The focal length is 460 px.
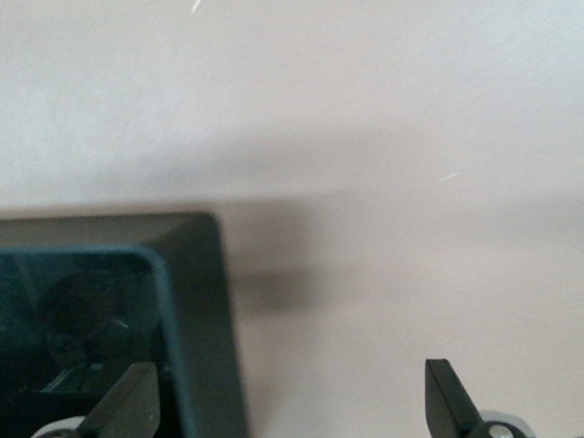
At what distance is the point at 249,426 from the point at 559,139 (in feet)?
1.01

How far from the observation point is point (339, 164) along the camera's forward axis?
0.982 feet

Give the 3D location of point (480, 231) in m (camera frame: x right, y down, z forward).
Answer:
(0.123, 0.008, 0.290)

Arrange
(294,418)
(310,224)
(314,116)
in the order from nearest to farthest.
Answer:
(314,116) → (310,224) → (294,418)

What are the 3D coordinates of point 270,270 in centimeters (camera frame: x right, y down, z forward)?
(-1.5, 3.7, 33.1)

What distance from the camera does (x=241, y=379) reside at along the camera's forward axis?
13.94 inches

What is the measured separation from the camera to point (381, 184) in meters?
0.30

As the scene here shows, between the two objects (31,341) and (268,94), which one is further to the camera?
(31,341)

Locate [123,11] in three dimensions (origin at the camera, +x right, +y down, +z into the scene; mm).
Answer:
(-112, -139, 305)

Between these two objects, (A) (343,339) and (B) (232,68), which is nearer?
(B) (232,68)

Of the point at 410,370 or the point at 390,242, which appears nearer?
the point at 390,242

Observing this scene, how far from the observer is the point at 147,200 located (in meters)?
0.34

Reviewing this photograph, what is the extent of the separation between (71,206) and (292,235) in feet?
0.56

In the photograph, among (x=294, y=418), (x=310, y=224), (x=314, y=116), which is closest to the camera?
(x=314, y=116)

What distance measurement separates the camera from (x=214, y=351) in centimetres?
29.8

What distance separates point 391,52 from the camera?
0.27 metres

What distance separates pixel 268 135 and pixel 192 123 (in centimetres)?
5.5

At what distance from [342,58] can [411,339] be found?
19.9 centimetres

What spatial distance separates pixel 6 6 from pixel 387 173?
0.29 m

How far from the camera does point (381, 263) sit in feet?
1.02

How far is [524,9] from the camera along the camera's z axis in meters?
0.25

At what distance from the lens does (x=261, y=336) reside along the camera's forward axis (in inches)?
13.69

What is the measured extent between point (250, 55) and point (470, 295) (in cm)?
21.7
